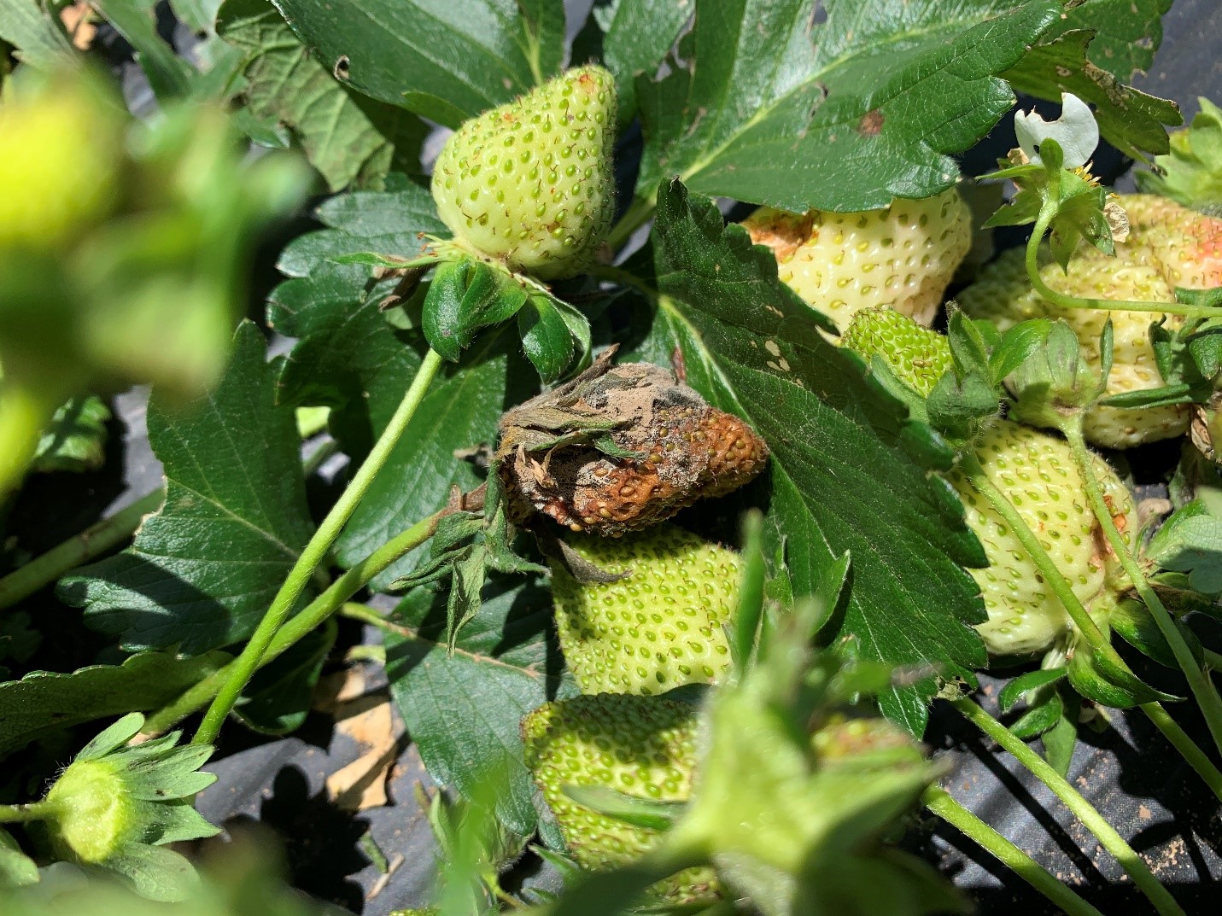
* **range the diseased strawberry at (621, 450) to the white flower petal at (1060, 131):** 72 mm.
* **depth at the serrated green leaf at (820, 451):** 168 mm.
* **measured distance the green unripe strawberry at (1055, 530) to the strawberry stem at (317, 551):** 97 mm.
* **estimated 3D distance, the serrated green leaf at (820, 451) to the spot at pixel (1027, 556):** 32 mm.
